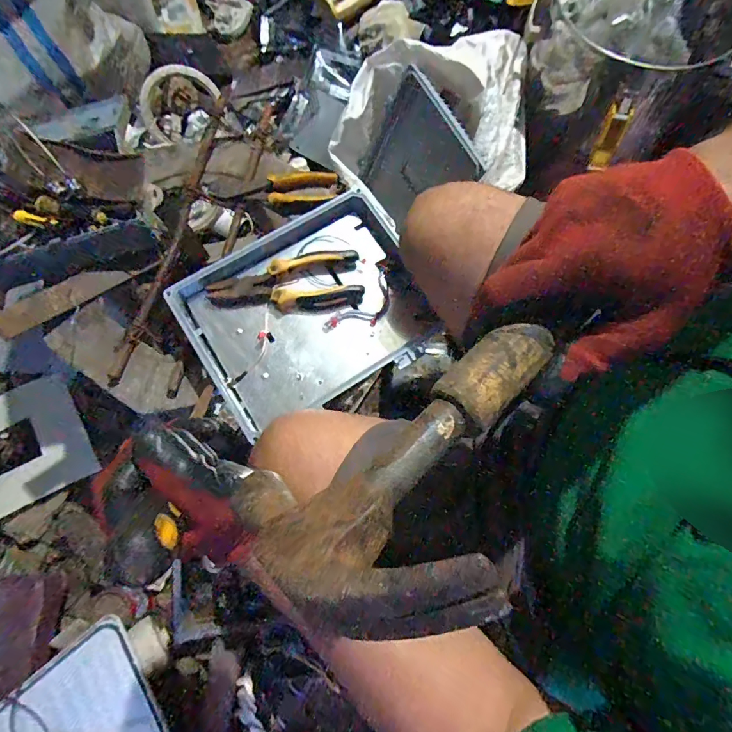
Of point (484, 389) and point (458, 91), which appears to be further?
point (458, 91)

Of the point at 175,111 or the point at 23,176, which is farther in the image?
the point at 175,111

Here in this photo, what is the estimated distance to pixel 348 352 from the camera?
518 millimetres

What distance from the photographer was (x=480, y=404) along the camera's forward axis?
0.195 metres

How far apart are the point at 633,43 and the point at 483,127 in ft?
0.876

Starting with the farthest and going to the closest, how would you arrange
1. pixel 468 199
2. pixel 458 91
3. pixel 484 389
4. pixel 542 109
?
pixel 542 109, pixel 458 91, pixel 468 199, pixel 484 389

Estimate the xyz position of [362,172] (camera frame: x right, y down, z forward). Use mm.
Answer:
(-7, -374, 816)

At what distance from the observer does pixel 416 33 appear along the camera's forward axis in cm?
95.4

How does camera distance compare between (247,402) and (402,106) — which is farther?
(402,106)

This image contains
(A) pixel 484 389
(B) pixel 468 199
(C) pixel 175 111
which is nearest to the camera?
(A) pixel 484 389

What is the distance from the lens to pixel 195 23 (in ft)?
3.847

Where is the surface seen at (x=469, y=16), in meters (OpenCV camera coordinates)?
(0.236, -0.792, 0.959)

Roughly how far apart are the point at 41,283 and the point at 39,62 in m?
0.520

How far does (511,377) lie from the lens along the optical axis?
203 mm

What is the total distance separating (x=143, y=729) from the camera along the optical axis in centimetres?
60.3

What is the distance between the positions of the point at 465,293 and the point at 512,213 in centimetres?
8.5

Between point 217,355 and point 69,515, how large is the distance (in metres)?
0.573

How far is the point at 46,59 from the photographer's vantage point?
0.761 meters

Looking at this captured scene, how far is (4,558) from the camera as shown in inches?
29.37

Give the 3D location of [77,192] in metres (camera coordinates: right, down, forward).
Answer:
(-0.347, -0.208, 0.509)

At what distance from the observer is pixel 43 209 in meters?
0.512

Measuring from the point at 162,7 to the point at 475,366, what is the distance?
1.448 meters

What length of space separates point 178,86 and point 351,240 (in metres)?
0.751
